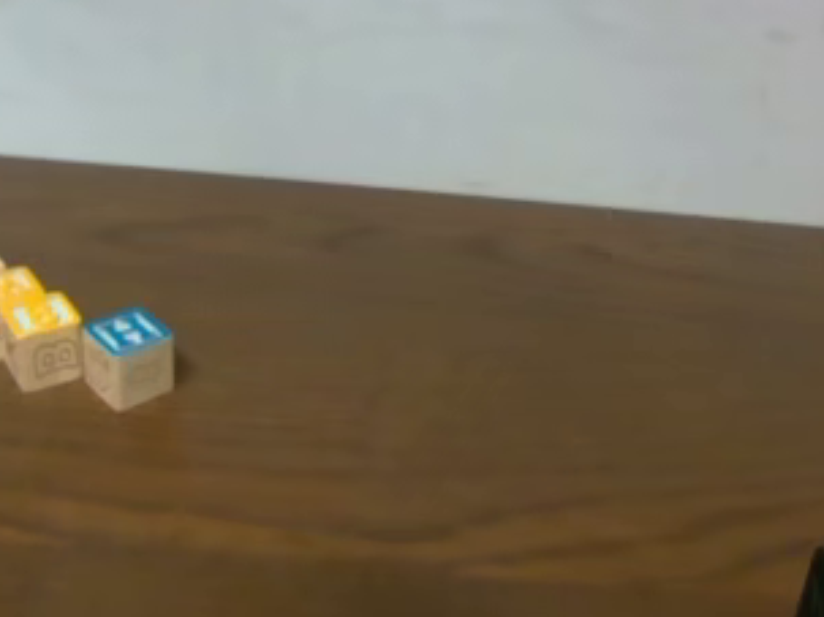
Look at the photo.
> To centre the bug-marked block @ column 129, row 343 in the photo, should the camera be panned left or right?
Left
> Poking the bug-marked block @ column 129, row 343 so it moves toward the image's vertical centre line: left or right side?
Left
